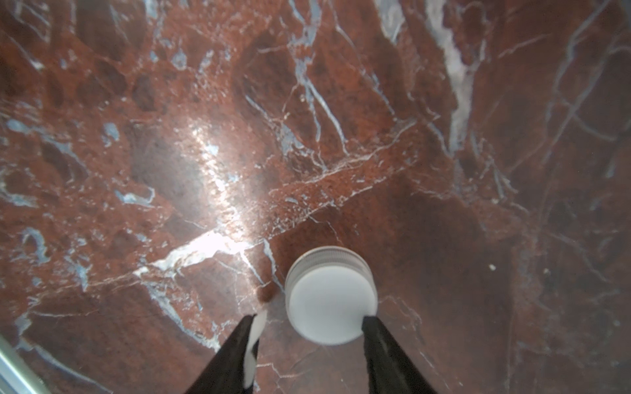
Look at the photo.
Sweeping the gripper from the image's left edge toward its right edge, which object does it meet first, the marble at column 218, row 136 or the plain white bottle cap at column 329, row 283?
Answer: the marble
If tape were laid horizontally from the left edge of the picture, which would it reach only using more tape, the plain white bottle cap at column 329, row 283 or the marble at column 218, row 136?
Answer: the plain white bottle cap
